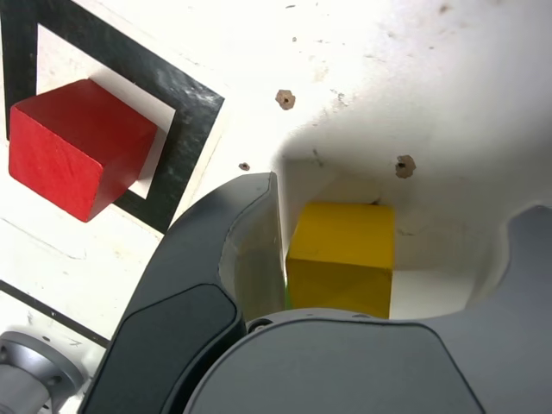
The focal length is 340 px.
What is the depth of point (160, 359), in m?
0.062
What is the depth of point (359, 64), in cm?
12.1
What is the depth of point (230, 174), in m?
0.164
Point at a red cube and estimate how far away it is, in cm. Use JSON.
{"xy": [77, 147], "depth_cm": 12.8}
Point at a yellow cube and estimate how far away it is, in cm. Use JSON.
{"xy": [340, 258], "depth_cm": 12.0}
